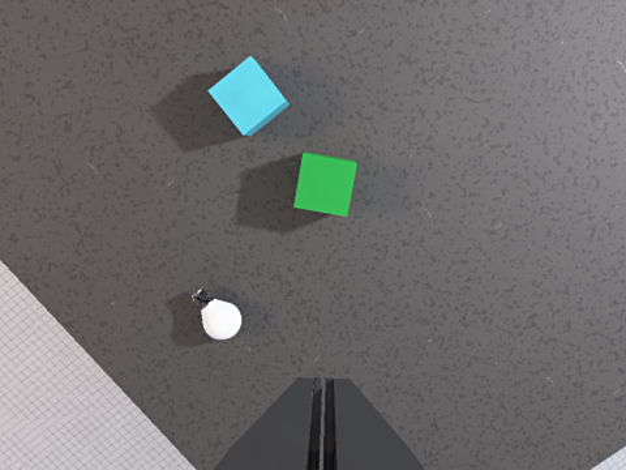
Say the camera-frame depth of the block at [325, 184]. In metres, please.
Estimated at 0.382 metres.
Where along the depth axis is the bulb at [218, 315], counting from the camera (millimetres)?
Estimated at 418 millimetres.
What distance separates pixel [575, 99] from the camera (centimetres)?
About 40.4 centimetres from the camera.
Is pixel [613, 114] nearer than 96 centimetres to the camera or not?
yes
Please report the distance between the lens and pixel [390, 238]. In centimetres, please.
43.0 centimetres from the camera.
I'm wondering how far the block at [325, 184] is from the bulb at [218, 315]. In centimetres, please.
Somewhere around 13.9 centimetres.
